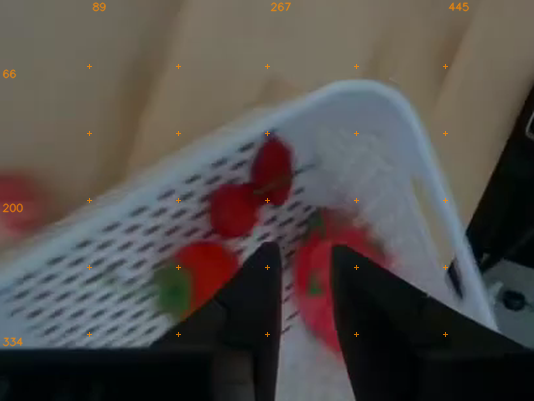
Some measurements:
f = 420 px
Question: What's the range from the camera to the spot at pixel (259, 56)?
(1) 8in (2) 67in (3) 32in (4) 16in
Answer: 1

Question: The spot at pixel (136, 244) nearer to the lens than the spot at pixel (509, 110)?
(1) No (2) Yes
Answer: 2

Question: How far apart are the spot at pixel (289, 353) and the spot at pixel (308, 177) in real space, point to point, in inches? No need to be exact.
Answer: 4in

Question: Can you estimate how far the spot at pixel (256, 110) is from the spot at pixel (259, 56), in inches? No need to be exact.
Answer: 1in

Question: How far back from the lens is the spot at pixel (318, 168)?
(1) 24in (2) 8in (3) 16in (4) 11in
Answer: 2

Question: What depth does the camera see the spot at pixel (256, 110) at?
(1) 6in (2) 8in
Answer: 2

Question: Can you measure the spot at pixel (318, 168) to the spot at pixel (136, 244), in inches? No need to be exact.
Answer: 4in

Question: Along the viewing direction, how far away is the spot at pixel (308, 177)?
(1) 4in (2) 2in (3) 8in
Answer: 3

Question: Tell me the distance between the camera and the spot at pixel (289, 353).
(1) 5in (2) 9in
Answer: 2

